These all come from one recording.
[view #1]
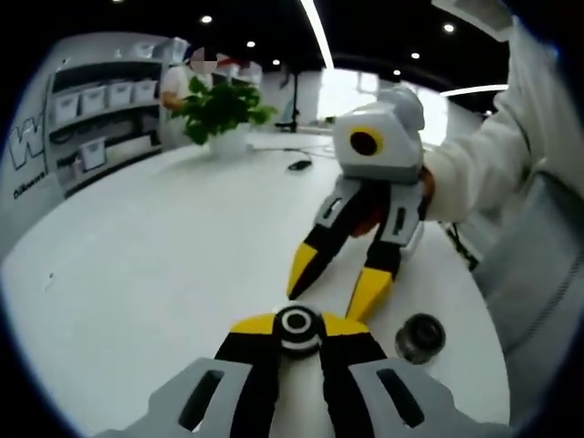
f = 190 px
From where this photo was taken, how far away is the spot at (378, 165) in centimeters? Maybe 14.6 centimetres.
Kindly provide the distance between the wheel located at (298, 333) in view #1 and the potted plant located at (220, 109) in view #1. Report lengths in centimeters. About 62.6 centimetres apart.
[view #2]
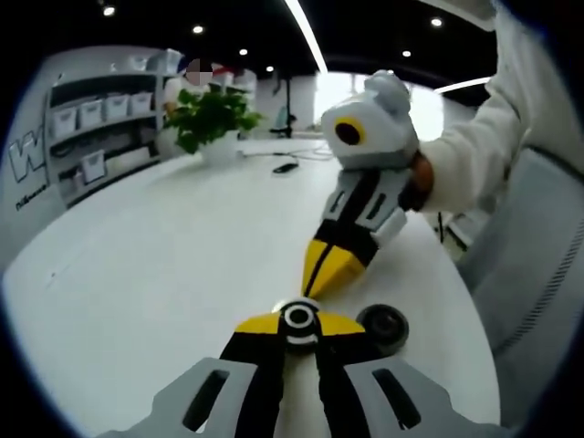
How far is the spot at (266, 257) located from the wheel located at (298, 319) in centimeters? That's roughly 9.3 centimetres.
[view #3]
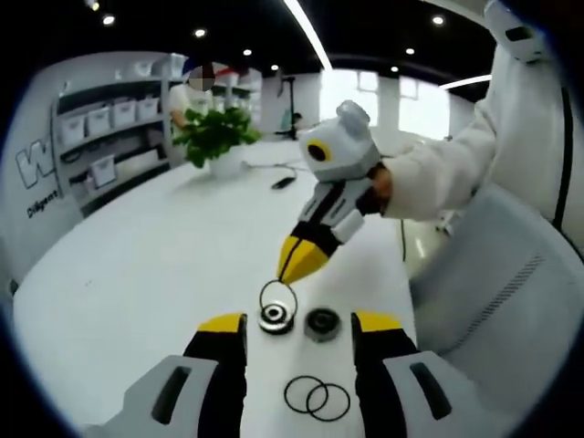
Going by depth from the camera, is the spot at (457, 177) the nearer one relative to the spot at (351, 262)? yes
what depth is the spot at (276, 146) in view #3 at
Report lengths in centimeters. 147.3 centimetres.
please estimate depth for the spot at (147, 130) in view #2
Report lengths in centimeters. It's about 186.9 centimetres away.
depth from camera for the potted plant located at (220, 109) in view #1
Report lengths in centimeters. Looks like 49.8 centimetres.
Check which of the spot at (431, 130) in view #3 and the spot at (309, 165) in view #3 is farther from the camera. That would be the spot at (431, 130) in view #3.
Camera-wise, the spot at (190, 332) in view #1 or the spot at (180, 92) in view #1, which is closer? Going with the spot at (190, 332) in view #1.
